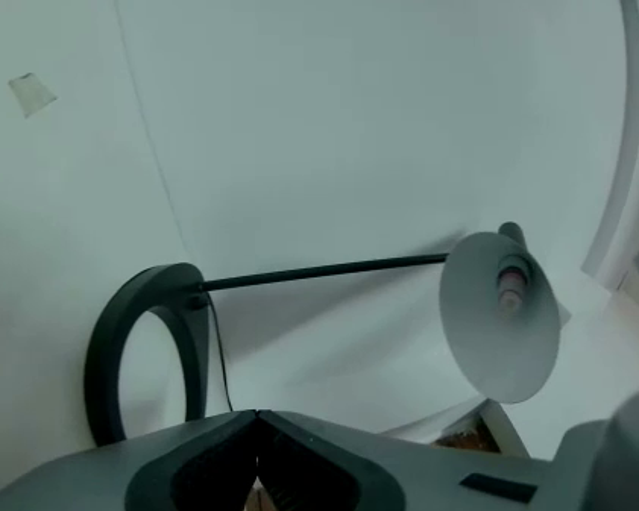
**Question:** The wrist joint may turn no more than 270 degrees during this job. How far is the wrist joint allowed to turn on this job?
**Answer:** The wrist joint may turn up to 270 degrees.

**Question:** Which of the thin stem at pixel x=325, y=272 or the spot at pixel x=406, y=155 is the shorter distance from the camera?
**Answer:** The thin stem at pixel x=325, y=272.

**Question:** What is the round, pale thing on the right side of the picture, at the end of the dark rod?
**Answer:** A lampshade with a bulb

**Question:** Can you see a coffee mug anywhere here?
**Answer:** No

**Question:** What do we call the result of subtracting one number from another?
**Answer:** The difference

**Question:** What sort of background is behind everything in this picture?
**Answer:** It is a plain, pale, whitish surface.

